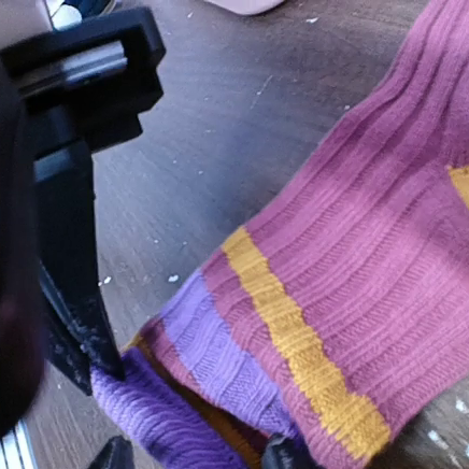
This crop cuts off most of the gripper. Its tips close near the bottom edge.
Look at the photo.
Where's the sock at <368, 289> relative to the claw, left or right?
Right
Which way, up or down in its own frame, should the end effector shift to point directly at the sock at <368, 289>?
Up
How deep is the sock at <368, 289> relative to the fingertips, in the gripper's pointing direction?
1.2 cm
